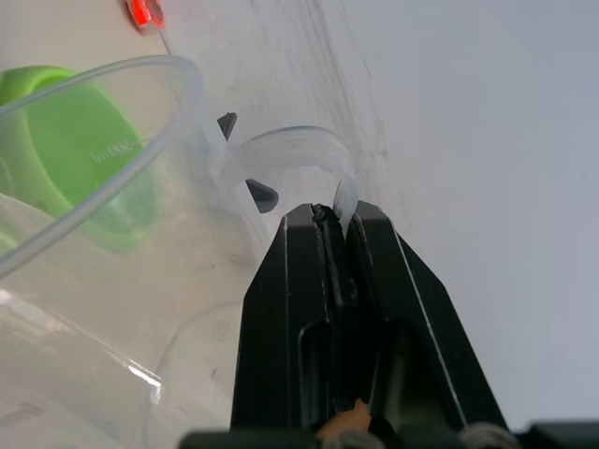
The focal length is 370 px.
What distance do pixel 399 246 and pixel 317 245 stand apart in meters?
0.015

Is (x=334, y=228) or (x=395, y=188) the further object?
(x=395, y=188)

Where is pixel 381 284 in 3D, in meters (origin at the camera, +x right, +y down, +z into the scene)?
(0.014, 0.010, 0.061)

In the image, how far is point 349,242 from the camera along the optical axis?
0.235 feet

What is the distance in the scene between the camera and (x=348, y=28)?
1.781ft

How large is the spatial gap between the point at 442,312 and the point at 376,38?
56.5 cm

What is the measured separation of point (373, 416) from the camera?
6.7cm

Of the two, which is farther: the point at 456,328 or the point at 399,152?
the point at 399,152

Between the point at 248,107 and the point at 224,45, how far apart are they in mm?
99

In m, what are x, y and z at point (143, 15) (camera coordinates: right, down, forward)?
(-0.182, -0.240, 0.420)

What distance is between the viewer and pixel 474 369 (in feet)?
0.199

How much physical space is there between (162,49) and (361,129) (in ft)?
1.049

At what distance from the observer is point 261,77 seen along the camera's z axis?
590mm

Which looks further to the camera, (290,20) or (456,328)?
(290,20)

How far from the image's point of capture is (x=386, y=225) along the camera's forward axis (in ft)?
0.233

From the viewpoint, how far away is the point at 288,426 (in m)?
0.057

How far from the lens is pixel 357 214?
2.93 inches

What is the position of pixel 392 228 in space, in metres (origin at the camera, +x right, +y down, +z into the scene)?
(0.018, 0.001, 0.071)

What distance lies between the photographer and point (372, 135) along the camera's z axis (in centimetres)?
59.8

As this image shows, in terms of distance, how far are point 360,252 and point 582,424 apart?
4.2 cm

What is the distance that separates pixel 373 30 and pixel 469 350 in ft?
1.868
